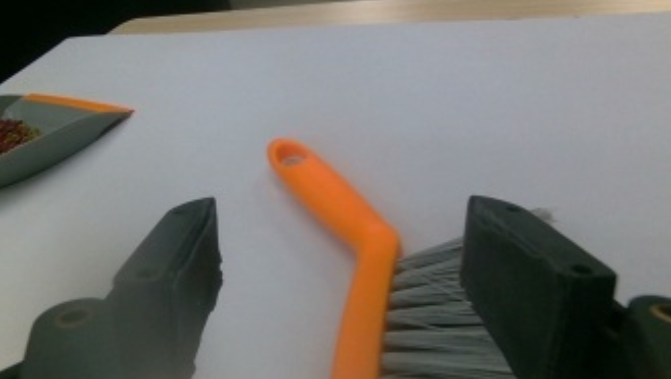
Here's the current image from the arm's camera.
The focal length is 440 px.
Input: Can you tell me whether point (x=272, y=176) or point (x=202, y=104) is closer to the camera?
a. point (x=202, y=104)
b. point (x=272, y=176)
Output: b
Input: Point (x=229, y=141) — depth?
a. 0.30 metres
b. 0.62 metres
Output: a
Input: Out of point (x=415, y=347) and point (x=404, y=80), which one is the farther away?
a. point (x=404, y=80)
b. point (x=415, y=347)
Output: a
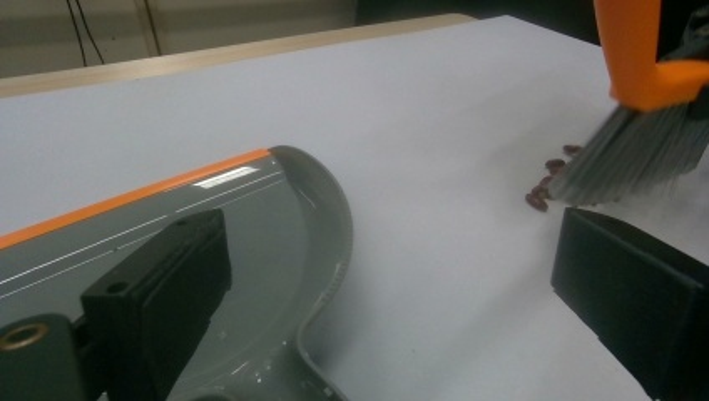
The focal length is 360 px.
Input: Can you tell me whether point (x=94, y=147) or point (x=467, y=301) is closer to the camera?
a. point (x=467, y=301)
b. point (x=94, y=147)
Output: a
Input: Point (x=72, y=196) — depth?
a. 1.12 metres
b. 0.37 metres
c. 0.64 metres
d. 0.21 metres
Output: d
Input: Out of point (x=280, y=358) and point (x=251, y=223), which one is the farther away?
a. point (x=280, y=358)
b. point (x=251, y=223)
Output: b
